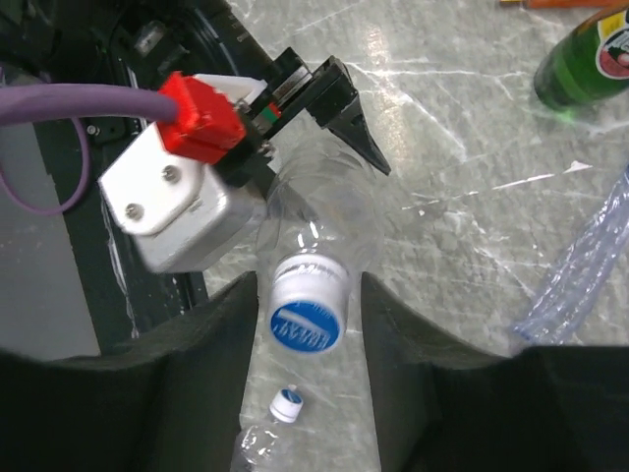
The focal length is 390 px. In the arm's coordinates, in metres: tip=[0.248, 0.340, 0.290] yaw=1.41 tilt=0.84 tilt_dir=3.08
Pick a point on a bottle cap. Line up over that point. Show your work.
Bottle cap: at (307, 317)
Spot straight below the gripper: (308, 281)
Offset right in the image ≈ 0.003 m
Offset up in the image ≈ -0.010 m
Image right, in the arm's axes = (cos(yaw), sin(yaw)) = (cos(1.41), sin(1.41)) = (0.160, 0.987)
Image up, in the arm's axes = (-sin(yaw), cos(yaw)) = (-0.987, 0.160)
Move = offset right · image right + offset up · image up = 0.003 · (0.160, 0.987) + (-0.010) · (-0.987, 0.160) = (0.010, 0.001) m
Goal = tip + move = (0.248, 0.340) + (0.010, 0.001) = (0.258, 0.341) m
Length of the move = √(0.010² + 0.001²) = 0.010 m
Lined up to begin with (within 0.02 m)? 0.010 < 0.02, so yes
